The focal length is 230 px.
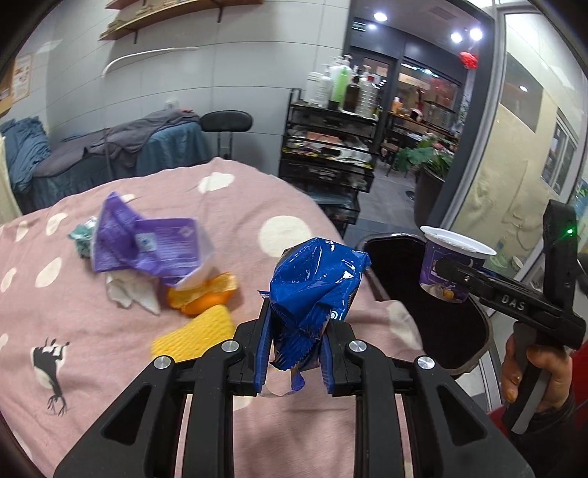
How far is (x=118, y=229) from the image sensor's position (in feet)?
0.590

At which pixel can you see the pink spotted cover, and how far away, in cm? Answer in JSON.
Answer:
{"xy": [110, 331], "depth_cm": 16.4}

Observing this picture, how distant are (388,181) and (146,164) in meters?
2.997

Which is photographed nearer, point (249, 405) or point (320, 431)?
point (320, 431)

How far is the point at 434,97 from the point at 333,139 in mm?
4340

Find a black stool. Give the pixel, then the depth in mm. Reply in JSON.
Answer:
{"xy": [226, 123], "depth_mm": 1096}

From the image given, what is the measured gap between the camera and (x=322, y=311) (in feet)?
0.319

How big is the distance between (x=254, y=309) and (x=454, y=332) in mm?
404

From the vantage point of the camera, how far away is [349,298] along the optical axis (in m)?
0.105

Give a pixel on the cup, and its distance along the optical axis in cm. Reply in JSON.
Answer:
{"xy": [433, 257], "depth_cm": 18.4}

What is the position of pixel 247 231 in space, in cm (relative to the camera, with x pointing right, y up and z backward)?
(-6.0, 1.9, -28.2)

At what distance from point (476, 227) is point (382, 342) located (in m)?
1.866

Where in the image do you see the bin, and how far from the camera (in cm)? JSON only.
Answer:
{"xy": [433, 331], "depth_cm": 41.2}

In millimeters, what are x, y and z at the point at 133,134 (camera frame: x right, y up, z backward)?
(-672, 468, -669)

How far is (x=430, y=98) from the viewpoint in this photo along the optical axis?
3107 mm

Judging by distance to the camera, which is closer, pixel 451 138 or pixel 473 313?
pixel 473 313

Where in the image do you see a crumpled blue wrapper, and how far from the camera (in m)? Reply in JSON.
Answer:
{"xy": [316, 283], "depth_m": 0.102}

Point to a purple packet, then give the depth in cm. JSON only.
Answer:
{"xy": [147, 242], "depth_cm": 19.4}

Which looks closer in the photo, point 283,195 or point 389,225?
point 283,195

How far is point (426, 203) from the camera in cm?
181.4

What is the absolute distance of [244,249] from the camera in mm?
269

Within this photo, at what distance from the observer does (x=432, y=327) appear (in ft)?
1.367

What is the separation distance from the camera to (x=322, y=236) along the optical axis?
294mm
